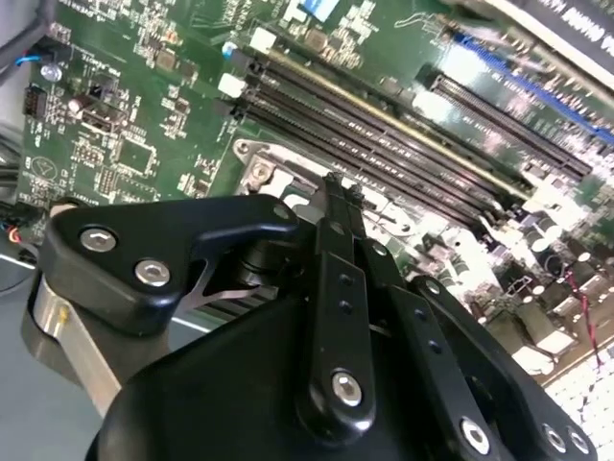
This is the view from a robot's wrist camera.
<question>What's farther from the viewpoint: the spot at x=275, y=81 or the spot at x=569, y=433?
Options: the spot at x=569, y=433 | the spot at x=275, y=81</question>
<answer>the spot at x=275, y=81</answer>
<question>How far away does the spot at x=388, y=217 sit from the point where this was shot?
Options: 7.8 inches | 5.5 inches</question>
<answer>7.8 inches</answer>
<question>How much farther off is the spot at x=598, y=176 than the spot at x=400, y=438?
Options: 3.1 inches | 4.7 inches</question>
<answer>4.7 inches</answer>
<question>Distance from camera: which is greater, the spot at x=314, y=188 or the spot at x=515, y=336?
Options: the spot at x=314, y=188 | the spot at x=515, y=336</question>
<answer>the spot at x=515, y=336</answer>
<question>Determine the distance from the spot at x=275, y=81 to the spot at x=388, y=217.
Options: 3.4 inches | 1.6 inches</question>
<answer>3.4 inches</answer>
